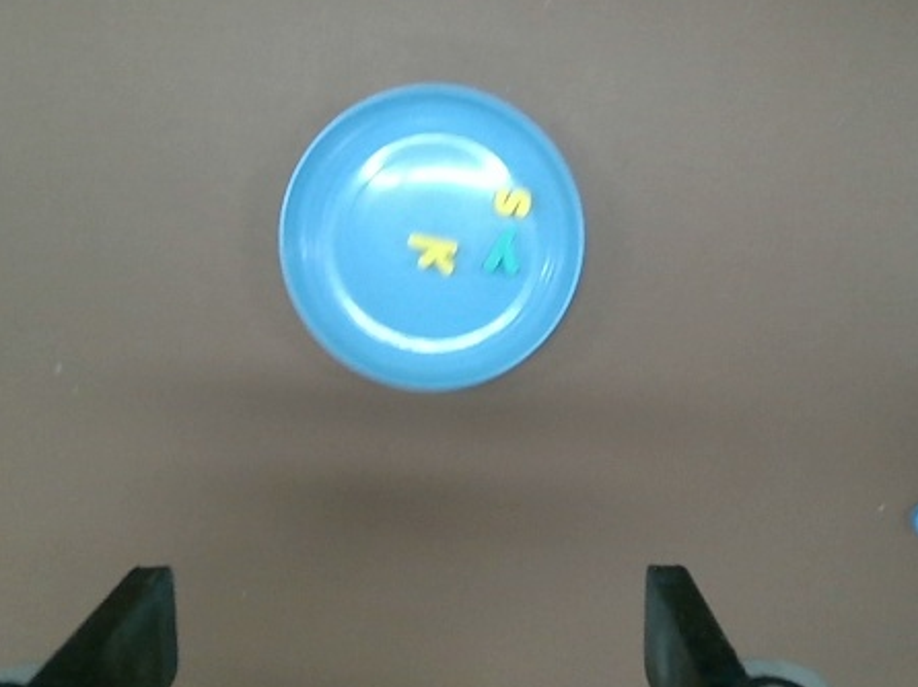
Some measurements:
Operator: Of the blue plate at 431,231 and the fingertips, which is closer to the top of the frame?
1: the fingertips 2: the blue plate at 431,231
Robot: 2: the blue plate at 431,231
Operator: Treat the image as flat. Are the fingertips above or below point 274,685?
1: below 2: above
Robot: 2: above
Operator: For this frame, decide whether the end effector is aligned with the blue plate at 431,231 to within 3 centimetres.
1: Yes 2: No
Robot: 2: No
